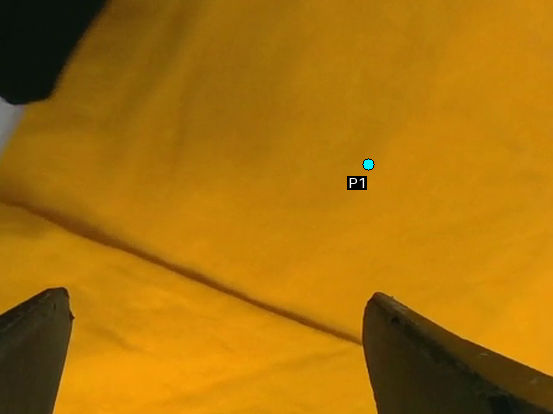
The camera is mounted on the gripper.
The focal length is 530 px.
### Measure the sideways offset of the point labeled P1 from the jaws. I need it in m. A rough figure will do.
0.06 metres to the right

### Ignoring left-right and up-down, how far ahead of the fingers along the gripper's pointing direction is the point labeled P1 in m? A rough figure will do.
about 0.06 metres

